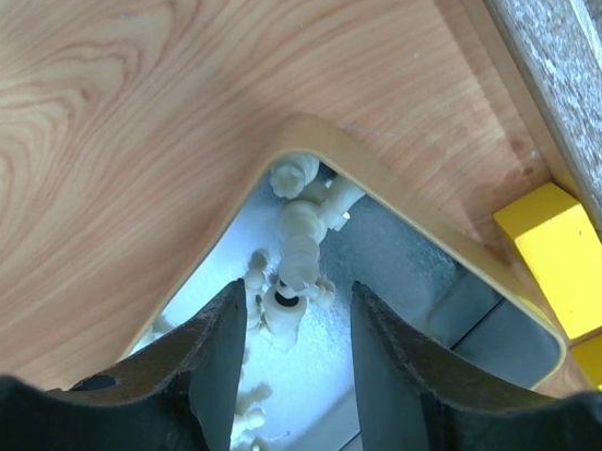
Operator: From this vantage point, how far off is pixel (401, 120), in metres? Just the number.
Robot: 0.172
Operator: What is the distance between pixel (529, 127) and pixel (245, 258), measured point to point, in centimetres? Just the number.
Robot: 11.8
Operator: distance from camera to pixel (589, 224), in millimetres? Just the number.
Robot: 157
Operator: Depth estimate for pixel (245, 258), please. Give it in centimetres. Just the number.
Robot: 19.6
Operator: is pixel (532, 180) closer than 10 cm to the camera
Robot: no
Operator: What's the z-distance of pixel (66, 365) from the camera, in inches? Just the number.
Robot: 8.8
